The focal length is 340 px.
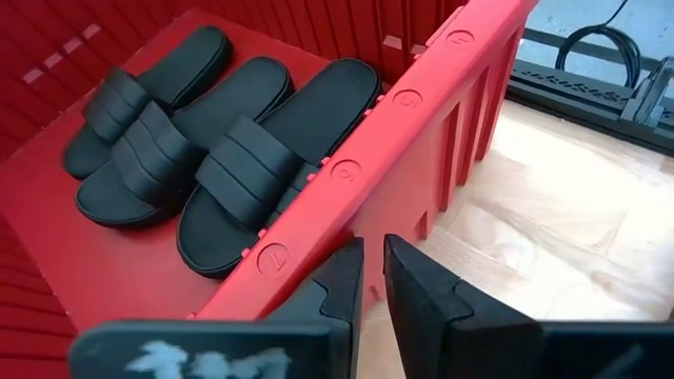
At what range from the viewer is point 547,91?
12.52 inches

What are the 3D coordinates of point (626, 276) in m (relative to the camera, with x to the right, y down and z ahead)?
(0.211, 0.063, 0.247)

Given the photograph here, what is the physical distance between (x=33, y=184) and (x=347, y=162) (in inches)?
17.23

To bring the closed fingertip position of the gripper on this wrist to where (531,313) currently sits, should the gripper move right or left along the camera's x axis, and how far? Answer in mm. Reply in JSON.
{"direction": "right", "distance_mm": 132}

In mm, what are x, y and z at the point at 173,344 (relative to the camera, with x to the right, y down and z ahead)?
(-17, 16, 34)

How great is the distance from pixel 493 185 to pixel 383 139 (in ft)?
0.75

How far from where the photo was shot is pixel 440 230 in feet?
0.96

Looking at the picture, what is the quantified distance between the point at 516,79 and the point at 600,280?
194mm

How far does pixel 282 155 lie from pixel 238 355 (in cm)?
21.5

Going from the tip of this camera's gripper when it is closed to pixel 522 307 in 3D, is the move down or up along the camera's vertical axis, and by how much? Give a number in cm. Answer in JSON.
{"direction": "down", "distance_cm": 6.8}

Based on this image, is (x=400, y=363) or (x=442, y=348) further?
(x=400, y=363)

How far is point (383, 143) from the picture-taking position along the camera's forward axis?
10.8 cm

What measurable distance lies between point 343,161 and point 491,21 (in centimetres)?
7.5

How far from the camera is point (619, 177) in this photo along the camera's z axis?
11.05 inches

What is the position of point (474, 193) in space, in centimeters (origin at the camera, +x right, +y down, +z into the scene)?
(12.1, 0.2, 30.1)

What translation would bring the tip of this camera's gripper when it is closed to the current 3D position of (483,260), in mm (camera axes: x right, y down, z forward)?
(107, 37, 164)

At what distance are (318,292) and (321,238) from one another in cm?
3.2

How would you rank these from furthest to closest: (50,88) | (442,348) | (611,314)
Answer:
1. (50,88)
2. (611,314)
3. (442,348)

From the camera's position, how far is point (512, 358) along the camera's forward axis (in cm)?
4.1

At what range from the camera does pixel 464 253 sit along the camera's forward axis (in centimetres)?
27.9

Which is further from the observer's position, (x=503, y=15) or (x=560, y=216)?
(x=560, y=216)

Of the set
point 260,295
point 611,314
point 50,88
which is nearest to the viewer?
point 260,295

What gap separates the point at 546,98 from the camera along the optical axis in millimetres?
312

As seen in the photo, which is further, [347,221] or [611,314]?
[611,314]

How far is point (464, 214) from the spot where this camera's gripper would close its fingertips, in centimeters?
21.0

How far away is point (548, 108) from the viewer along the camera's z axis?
1.043ft

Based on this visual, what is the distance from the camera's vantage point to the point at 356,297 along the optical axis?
6.8 centimetres
